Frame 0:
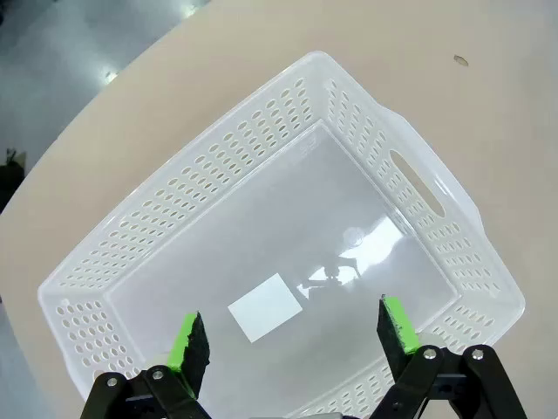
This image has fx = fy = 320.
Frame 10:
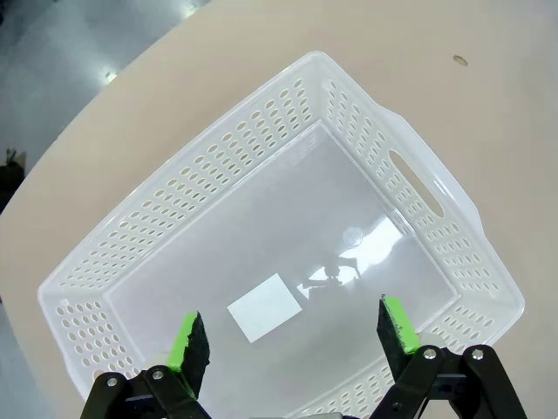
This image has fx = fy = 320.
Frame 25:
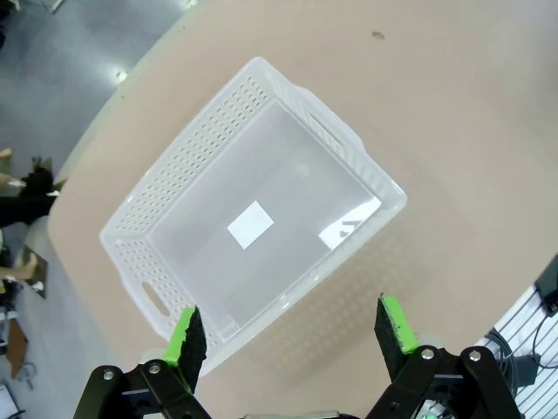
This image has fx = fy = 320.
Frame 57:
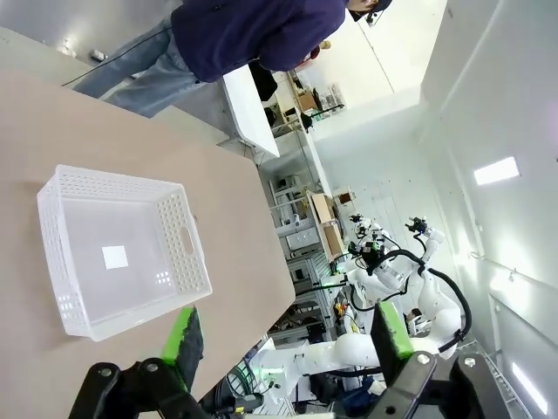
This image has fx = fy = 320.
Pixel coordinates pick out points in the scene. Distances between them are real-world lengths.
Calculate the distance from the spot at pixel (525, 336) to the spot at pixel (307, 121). The actual distance between the spot at pixel (525, 336) and the spot at pixel (307, 121) is close to 432.5 cm.
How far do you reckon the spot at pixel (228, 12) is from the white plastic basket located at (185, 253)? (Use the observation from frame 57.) The spot at pixel (228, 12) and the white plastic basket located at (185, 253) are 76.4 cm apart.
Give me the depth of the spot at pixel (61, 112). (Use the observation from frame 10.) Seen from the camera, the spot at pixel (61, 112) lies at a depth of 138.9 cm.
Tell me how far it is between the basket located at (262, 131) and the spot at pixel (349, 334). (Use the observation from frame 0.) The vector from the basket located at (262, 131) to the spot at pixel (349, 334) has a length of 17.9 cm.
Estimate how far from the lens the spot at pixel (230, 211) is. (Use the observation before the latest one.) The range from the camera to the spot at pixel (230, 211) is 40.2 cm.
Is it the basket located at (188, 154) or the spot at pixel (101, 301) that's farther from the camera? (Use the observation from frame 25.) Measured from the camera, the farther of the basket located at (188, 154) and the spot at pixel (101, 301) is the spot at pixel (101, 301).
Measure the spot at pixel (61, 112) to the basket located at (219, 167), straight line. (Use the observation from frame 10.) distance from the spot at pixel (61, 112) to the basket located at (219, 167) is roughly 167.9 cm
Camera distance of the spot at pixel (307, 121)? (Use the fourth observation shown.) From the lens, the spot at pixel (307, 121) is about 435.4 cm away.
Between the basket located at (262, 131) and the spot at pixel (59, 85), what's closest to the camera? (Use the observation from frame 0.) Out of the basket located at (262, 131) and the spot at pixel (59, 85), closest to the camera is the basket located at (262, 131).
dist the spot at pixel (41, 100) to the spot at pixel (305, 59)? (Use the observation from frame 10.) The distance of the spot at pixel (41, 100) from the spot at pixel (305, 59) is about 195.8 cm.
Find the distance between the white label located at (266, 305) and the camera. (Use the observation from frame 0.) The scene depth at the white label located at (266, 305) is 25.5 cm.
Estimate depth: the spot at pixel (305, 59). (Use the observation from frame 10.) Seen from the camera, the spot at pixel (305, 59) lies at a depth of 20.2 cm.
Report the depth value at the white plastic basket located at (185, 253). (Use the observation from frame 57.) The camera is separated from the white plastic basket located at (185, 253) by 69.6 cm.
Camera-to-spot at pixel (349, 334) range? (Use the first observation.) The z-distance from the camera to the spot at pixel (349, 334) is 24.4 cm.
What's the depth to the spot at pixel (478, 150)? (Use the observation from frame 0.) Along the camera's viewing axis, the spot at pixel (478, 150) is 25.1 cm out.
